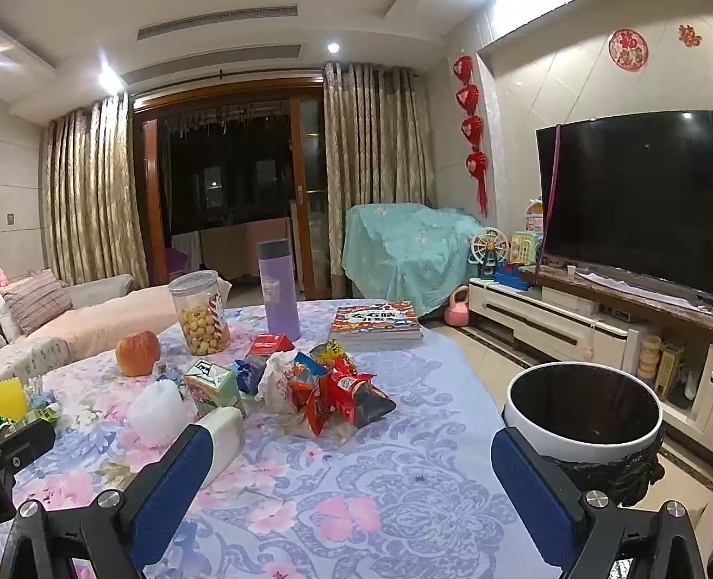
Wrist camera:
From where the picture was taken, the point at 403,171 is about 2866 mm away.
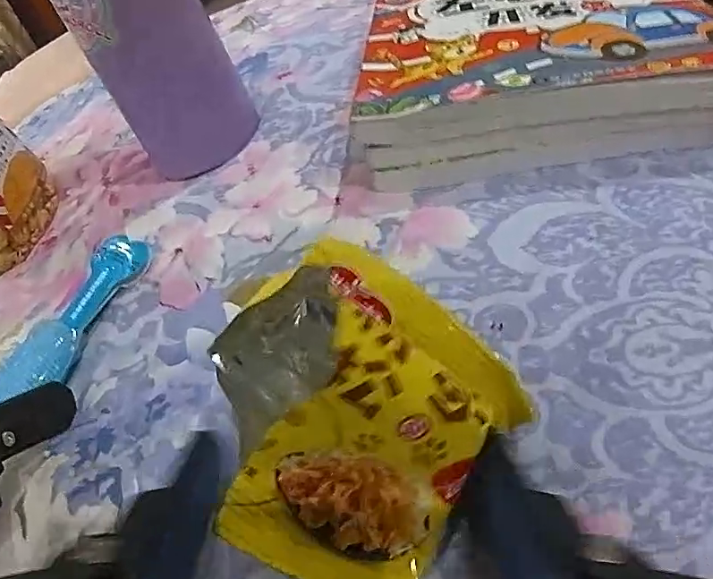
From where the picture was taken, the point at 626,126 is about 164 mm away.
